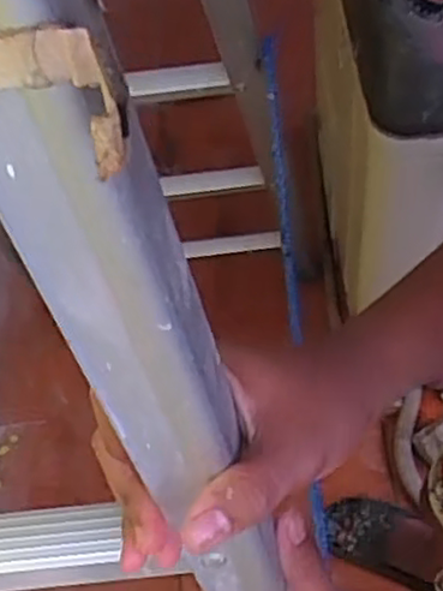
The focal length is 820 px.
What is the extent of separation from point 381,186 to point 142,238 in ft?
2.785

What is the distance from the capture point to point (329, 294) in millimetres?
1907

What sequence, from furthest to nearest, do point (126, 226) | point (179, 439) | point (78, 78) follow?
point (179, 439)
point (126, 226)
point (78, 78)

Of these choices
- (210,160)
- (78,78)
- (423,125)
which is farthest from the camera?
(210,160)

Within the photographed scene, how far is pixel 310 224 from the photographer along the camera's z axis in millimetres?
2094

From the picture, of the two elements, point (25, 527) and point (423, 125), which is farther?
point (423, 125)

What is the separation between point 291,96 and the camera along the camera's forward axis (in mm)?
1928

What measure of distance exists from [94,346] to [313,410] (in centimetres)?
11.8

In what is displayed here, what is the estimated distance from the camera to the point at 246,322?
1.990 meters

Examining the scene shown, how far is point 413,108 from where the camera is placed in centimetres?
86.0

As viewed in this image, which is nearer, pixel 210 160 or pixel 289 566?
pixel 289 566

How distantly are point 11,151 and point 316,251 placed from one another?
1.924 m

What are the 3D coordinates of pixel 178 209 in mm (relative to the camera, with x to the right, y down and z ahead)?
(-74, -150, 1430)

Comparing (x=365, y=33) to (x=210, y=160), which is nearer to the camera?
(x=365, y=33)

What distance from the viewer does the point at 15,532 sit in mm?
402

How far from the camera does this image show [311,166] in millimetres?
2049

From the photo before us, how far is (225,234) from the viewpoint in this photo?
1524mm

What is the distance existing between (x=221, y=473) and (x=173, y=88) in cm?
70.4

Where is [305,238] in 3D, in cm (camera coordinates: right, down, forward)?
(21.7, -14.8, 209.2)

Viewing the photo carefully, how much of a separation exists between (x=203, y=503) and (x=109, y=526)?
10.4 centimetres

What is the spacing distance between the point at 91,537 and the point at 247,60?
632mm

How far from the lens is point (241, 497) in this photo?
0.312 meters

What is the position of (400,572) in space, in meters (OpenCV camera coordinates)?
(0.310, 0.478, 1.413)
